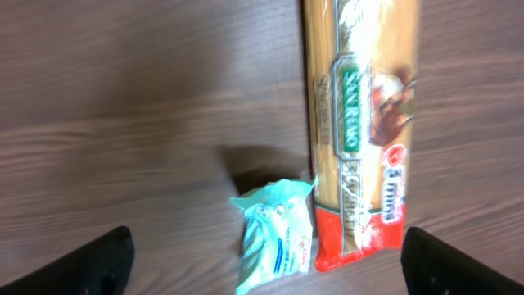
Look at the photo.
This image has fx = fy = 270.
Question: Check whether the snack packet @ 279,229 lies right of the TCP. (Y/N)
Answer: Y

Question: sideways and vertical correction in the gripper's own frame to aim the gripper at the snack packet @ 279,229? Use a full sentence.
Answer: Aligning the claw with the snack packet @ 279,229 in the tool frame takes 0.014m right and 0.082m down.

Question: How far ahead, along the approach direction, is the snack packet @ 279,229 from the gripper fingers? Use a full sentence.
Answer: The approach depth from the fingertips to the snack packet @ 279,229 is about 0.094m.

